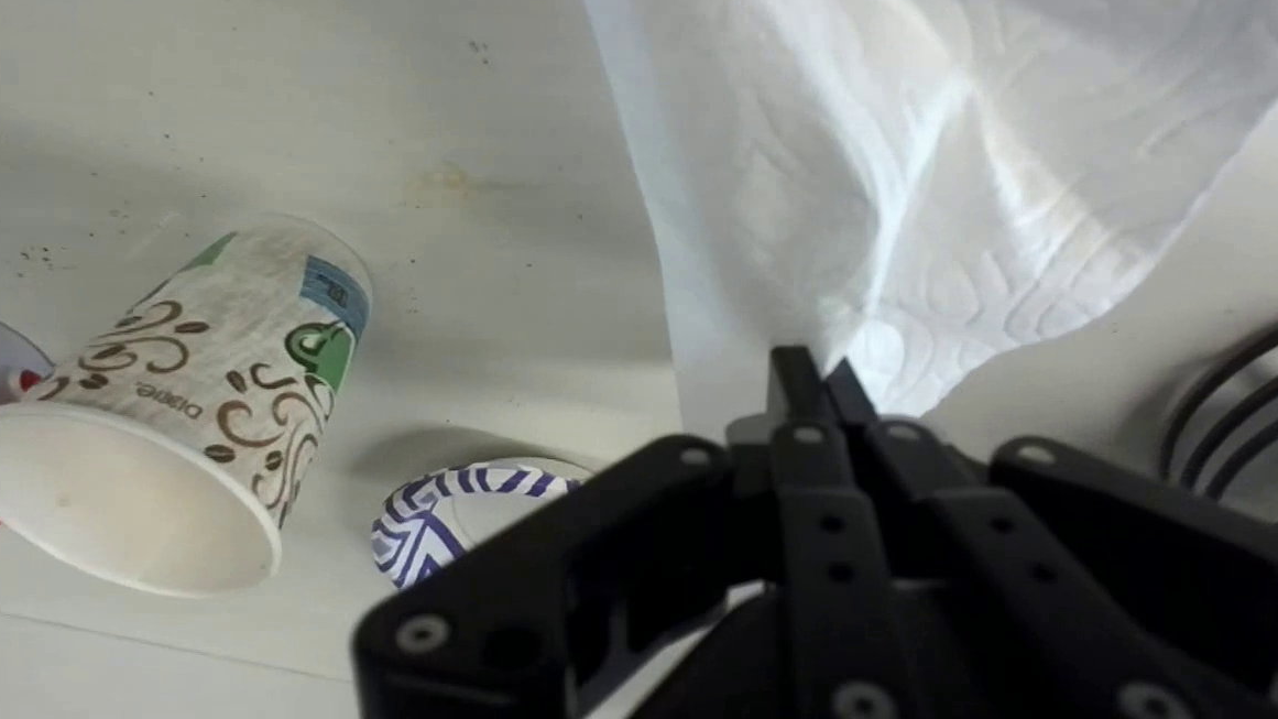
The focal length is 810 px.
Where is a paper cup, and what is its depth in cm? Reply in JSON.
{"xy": [199, 420], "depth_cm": 22.2}
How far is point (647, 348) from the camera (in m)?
0.324
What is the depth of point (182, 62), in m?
0.265
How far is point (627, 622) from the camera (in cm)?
11.5
